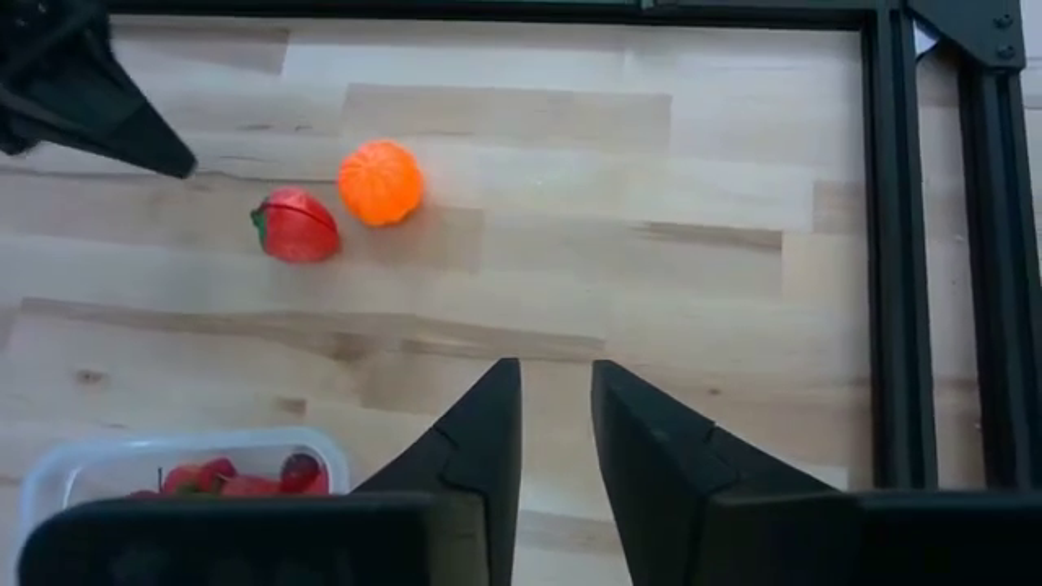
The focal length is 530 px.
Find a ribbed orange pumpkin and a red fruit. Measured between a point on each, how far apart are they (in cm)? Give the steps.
Ribbed orange pumpkin: at (381, 178), depth ~ 31.6 cm
Red fruit: at (290, 218), depth ~ 31.4 cm
Offset in the image plane ~ 5.9 cm
Depth offset = 31.6 - 31.4 = 0.2 cm
Total distance = sqrt(offset in the image plane**2 + depth offset**2) = sqrt(5.9**2 + 0.2**2) = 5.9 cm
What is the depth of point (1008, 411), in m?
0.270
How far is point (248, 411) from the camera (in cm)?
32.9
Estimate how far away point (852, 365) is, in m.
0.295
